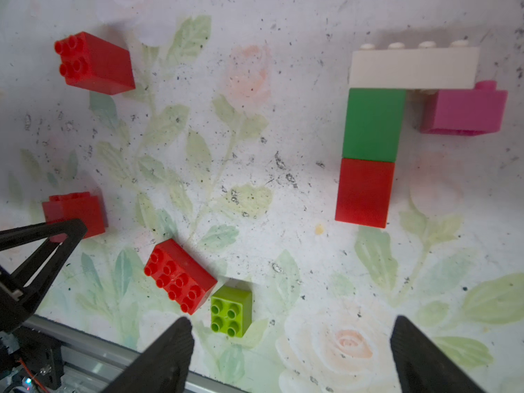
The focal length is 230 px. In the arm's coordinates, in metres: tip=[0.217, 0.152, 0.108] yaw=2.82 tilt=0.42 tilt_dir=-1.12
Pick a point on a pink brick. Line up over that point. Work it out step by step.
Pink brick: at (461, 112)
Going straight down, the gripper lands at: (329, 240)
Error right in the picture ≈ 0.071 m
Error up in the picture ≈ 0.086 m
Picture right, in the arm's axes = (cos(yaw), sin(yaw)) = (cos(2.82), sin(2.82)) = (-0.949, 0.316)
Picture up, in the arm's axes = (-sin(yaw), cos(yaw)) = (-0.316, -0.949)
Move = error right × picture right + error up × picture up = 0.071 × (-0.949, 0.316) + 0.086 × (-0.316, -0.949) = (-0.095, -0.059) m
New position = tip + move = (0.217, 0.152) + (-0.095, -0.059) = (0.122, 0.093) m
Length of the move = √((-0.095)² + (-0.059)²) = 0.112 m
Lined up to begin with (within 0.02 m)? 0.112 ≥ 0.02, so no
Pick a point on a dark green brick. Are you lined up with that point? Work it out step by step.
Dark green brick: at (375, 109)
Going straight down, the gripper lands at: (329, 240)
Error right in the picture ≈ 0.028 m
Error up in the picture ≈ 0.088 m
Picture right, in the arm's axes = (cos(yaw), sin(yaw)) = (cos(2.82), sin(2.82)) = (-0.949, 0.316)
Picture up, in the arm's axes = (-sin(yaw), cos(yaw)) = (-0.316, -0.949)
Move = error right × picture right + error up × picture up = 0.028 × (-0.949, 0.316) + 0.088 × (-0.316, -0.949) = (-0.054, -0.075) m
New position = tip + move = (0.217, 0.152) + (-0.054, -0.075) = (0.163, 0.077) m
Length of the move = √((-0.054)² + (-0.075)²) = 0.092 m
Lined up (within 0.02 m)? 0.092 ≥ 0.02, so no
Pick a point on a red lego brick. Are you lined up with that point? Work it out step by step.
Red lego brick: at (94, 67)
Going straight down, the gripper lands at: (329, 240)
Error right in the picture ≈ -0.191 m
Error up in the picture ≈ 0.128 m
Picture right, in the arm's axes = (cos(yaw), sin(yaw)) = (cos(2.82), sin(2.82)) = (-0.949, 0.316)
Picture up, in the arm's axes = (-sin(yaw), cos(yaw)) = (-0.316, -0.949)
Move = error right × picture right + error up × picture up = -0.191 × (-0.949, 0.316) + 0.128 × (-0.316, -0.949) = (0.141, -0.182) m
New position = tip + move = (0.217, 0.152) + (0.141, -0.182) = (0.358, -0.030) m
Length of the move = √(0.141² + (-0.182)²) = 0.230 m
Lined up (within 0.02 m)? 0.230 ≥ 0.02, so no
